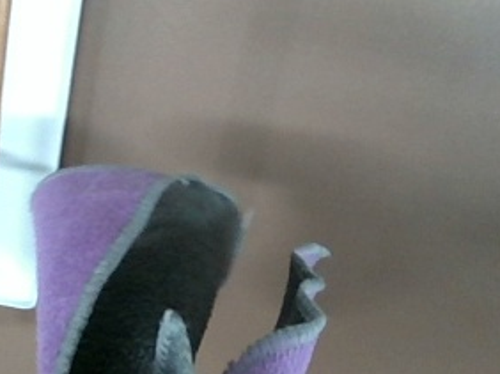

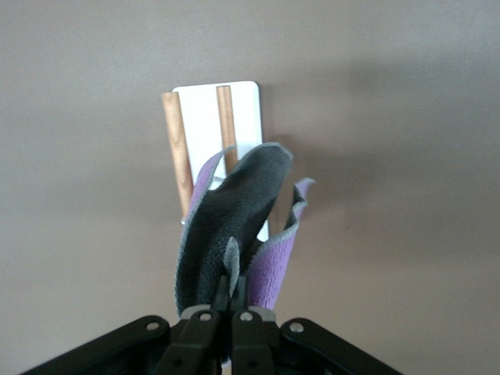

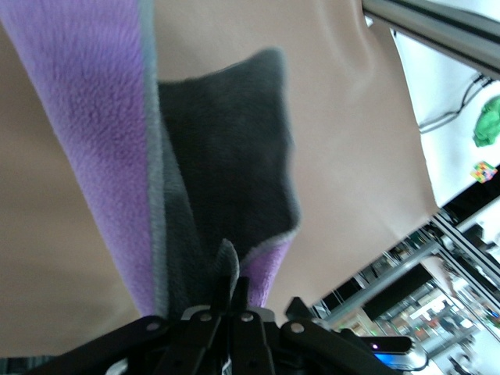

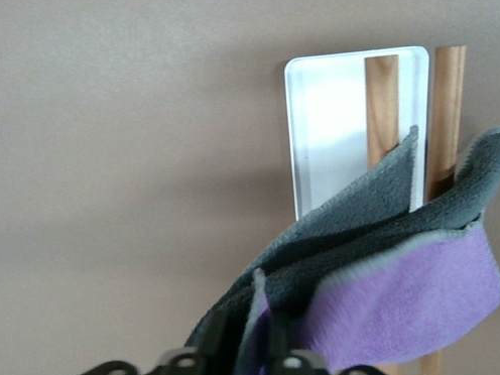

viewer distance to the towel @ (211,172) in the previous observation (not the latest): 0.20 m
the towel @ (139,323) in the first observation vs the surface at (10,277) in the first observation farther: The surface at (10,277) in the first observation
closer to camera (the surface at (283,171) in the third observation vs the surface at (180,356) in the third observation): The surface at (180,356) in the third observation
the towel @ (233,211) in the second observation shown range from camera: 0.19 m
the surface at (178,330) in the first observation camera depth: 0.15 m
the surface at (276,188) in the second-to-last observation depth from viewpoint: 0.19 m
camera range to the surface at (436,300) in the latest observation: 0.18 m
